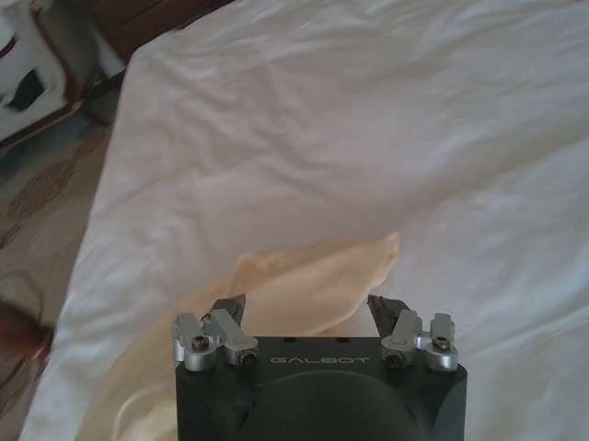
In this photo, of the point at (221, 138) and the point at (179, 75), the one closer to the camera is the point at (221, 138).
The distance between the lens and the point at (122, 261) is 25.6 inches.
Of the point at (537, 86) and the point at (358, 80), the lower depth value goes to the point at (537, 86).
The camera is separated from the point at (20, 132) by 106.0 inches.
The estimated distance from the point at (20, 132) to the point at (63, 348) is 111.6 inches.
Along the camera's viewing axis, the point at (63, 348) is 22.6 inches out.
